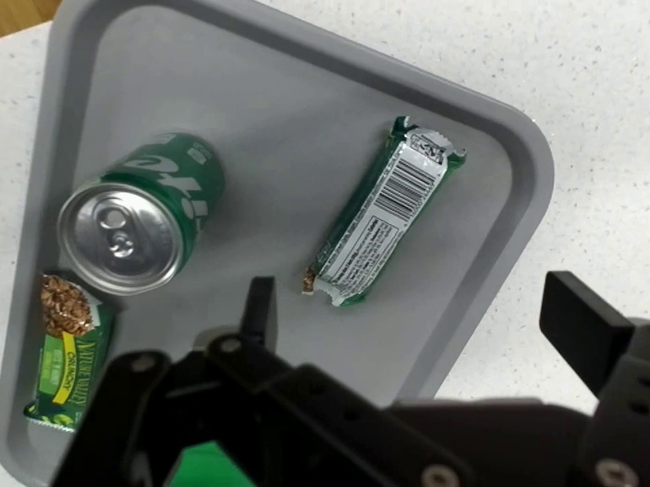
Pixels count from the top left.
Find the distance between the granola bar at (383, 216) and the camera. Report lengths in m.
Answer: Somewhere near 0.300 m.
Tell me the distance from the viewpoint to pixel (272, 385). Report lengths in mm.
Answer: About 93 mm from the camera.
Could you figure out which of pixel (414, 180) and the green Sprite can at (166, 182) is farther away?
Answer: That would be pixel (414, 180).
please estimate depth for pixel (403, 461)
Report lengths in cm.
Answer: Its depth is about 7.3 cm.
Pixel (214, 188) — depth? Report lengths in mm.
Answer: That's 278 mm.
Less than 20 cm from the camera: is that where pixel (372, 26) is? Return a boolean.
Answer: false
